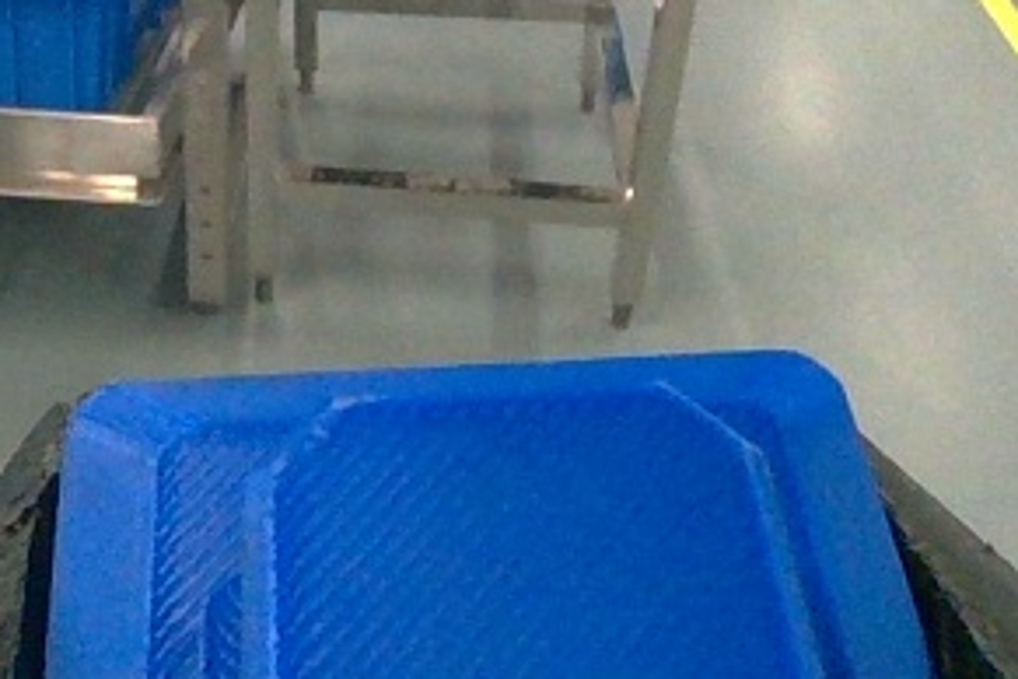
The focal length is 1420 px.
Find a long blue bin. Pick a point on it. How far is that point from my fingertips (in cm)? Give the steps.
Where the fingertips would meet: pixel (423, 463), depth ~ 10.0 cm
Long blue bin: pixel (536, 649), depth ~ 6.8 cm
Ahead = object depth - fingertip depth = 6.8 - 10.0 = -3.2 cm
Right of the fingertips ~ 0.3 cm
Down from the fingertips ~ 0.2 cm
Distance = sqrt(ahead**2 + right**2 + down**2) = sqrt((-3.2)**2 + 0.3**2 + 0.2**2) = 3.2 cm
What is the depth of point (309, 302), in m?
1.87
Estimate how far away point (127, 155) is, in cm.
156.6
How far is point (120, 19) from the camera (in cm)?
157.8
